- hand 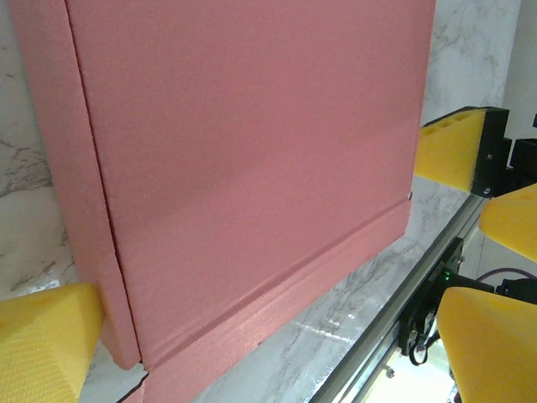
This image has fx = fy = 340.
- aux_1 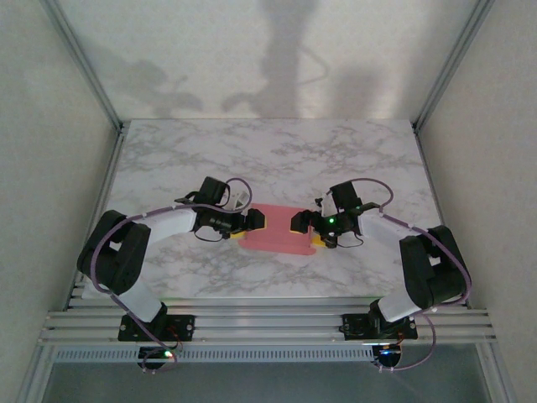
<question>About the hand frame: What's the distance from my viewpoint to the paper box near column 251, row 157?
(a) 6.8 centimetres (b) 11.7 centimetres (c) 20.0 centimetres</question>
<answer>(b)</answer>
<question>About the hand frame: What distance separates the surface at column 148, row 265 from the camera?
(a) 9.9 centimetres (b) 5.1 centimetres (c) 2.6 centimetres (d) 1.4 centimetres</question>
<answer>(a)</answer>
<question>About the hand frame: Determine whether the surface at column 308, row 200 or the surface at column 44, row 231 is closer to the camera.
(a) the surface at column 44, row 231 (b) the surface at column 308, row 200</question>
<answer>(a)</answer>
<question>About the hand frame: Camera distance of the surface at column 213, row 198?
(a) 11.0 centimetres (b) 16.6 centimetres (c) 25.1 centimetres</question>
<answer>(a)</answer>
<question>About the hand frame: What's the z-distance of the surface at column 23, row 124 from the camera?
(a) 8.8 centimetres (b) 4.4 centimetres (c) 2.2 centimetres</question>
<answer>(a)</answer>
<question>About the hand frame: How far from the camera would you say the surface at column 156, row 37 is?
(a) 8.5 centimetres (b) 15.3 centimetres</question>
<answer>(a)</answer>
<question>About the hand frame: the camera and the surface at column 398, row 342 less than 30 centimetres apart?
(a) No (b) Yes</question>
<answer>(a)</answer>
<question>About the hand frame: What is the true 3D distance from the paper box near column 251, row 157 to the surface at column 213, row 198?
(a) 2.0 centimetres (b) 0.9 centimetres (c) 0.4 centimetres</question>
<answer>(a)</answer>
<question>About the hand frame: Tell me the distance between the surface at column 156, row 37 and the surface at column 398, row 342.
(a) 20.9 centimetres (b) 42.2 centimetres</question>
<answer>(b)</answer>
